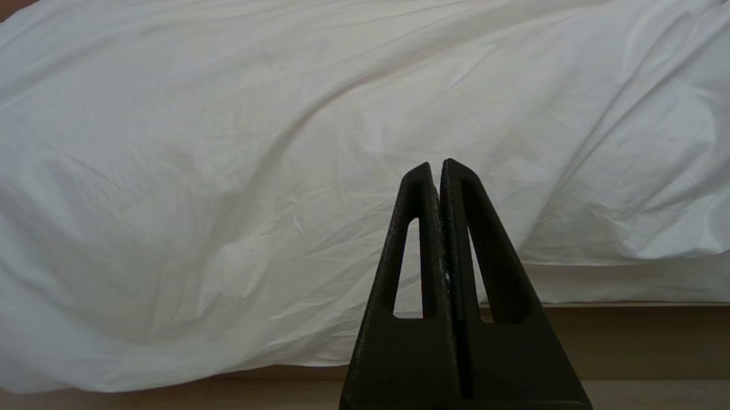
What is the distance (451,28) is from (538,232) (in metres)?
0.213

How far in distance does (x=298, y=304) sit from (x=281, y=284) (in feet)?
0.085

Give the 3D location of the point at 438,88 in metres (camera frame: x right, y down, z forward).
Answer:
(0.065, -0.103, 0.406)

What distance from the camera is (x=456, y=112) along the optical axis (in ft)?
1.296

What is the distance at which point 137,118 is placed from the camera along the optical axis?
1.549 feet

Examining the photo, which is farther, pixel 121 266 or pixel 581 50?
pixel 121 266

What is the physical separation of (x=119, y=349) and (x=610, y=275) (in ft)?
1.874

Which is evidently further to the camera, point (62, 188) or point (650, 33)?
point (62, 188)

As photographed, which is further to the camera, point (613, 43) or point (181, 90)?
point (181, 90)

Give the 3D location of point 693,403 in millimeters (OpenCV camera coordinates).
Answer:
(569, 344, 762)

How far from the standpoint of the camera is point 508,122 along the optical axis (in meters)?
0.387

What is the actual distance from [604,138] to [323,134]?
24.8cm

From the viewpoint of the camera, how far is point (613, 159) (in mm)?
396

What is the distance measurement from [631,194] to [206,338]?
0.453 m

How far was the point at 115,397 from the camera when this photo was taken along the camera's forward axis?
84.3cm

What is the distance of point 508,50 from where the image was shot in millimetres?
404

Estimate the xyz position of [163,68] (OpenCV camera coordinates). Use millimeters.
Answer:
(-208, -142, 492)

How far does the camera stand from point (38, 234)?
1.636 feet

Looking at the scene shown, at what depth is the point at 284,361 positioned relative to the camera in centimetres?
51.8

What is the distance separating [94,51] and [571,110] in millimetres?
502

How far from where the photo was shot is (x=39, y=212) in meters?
0.490
